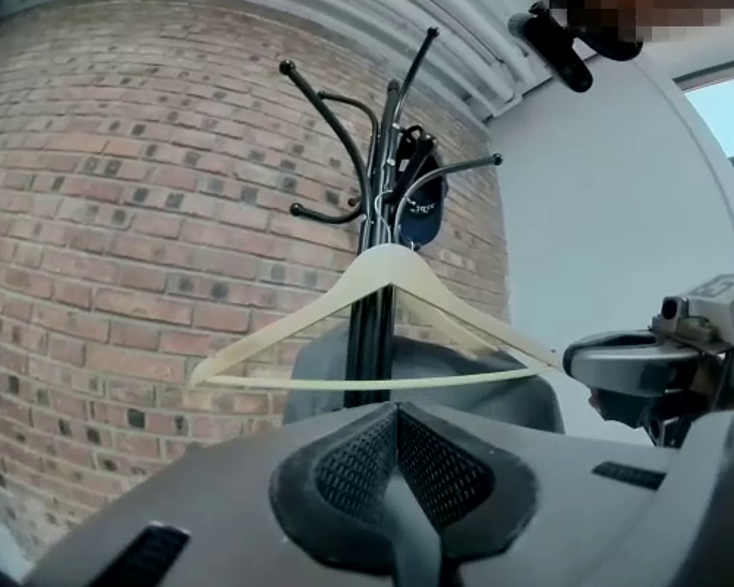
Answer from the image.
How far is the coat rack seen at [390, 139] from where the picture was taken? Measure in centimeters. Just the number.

32.3

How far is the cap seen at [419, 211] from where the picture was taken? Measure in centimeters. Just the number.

48.2

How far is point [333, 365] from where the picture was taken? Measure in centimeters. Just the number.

38.0

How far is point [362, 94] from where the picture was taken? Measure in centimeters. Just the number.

70.8

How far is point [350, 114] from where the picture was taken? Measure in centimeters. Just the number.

66.7

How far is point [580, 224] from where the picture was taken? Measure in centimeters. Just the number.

72.1

